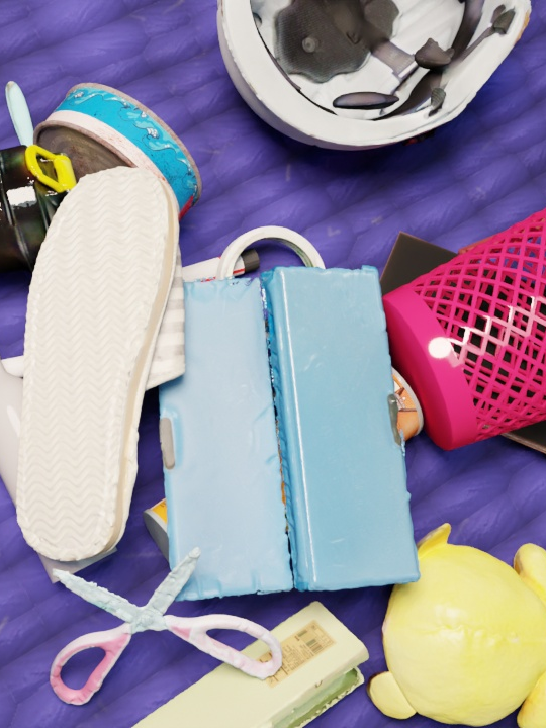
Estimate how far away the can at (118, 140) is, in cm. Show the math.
Opposite edges: (63, 97), (195, 203)
Physical span across the view ≈ 13.2 cm
Span in pixels = √((195 − 63)² + (203 − 97)²) = 169 px
Focal length ≈ 930 px
Distance from the camera = focal length × physical span ÷ span in pixels = 930 × 13.2 ÷ 169 = 72.6 cm
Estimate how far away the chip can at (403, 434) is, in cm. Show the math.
Opposite edges: (156, 544), (415, 396)
Physical span across the view ≈ 22.7 cm
Span in pixels = √((415 − 156)² + (544 − 396)²) = 298 px
Distance from the camera = focal length × physical span ÷ span in pixels = 930 × 22.7 ÷ 298 = 70.8 cm
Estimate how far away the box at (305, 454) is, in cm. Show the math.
Opposite edges: (288, 266), (288, 591)
Physical span across the view ≈ 22.8 cm
Span in pixels = 591 − 266 = 325 px
Distance from the camera = focal length × physical span ÷ span in pixels = 930 × 22.8 ÷ 325 = 65.2 cm
